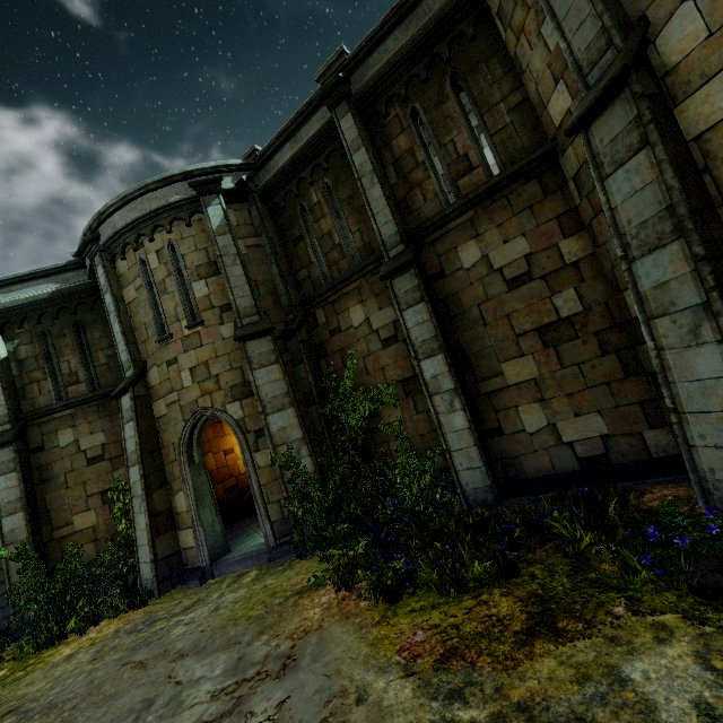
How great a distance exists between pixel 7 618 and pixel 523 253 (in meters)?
15.8

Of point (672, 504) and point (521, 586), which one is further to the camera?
point (672, 504)

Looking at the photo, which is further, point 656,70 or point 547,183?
point 547,183

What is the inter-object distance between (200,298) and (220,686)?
829 centimetres

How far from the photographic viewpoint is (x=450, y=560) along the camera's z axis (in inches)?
200

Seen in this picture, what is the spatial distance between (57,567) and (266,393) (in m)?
7.79

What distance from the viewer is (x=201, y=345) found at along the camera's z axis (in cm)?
967

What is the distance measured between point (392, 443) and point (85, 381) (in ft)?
33.2

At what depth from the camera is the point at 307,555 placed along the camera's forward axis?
779 cm

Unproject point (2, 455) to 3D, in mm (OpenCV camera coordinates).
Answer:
(-10224, 2689, 10305)

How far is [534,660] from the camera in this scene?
3.14m

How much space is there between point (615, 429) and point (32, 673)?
37.3 ft

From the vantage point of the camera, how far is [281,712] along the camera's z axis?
11.8 ft

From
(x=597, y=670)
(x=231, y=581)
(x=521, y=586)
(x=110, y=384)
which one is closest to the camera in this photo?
(x=597, y=670)

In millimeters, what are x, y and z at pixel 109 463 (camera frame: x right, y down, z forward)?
(-7732, 3131, 11070)

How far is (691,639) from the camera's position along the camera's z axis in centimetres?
282

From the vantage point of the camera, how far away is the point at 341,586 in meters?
5.55

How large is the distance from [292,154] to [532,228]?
21.4 ft

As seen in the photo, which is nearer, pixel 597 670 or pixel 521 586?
pixel 597 670

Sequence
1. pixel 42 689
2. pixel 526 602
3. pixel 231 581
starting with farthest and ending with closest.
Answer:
pixel 231 581, pixel 42 689, pixel 526 602

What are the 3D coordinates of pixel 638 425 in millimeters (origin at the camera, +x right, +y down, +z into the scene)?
(4504, 1037, 5871)

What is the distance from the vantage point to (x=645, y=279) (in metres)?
4.58

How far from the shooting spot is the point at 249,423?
9.21 meters
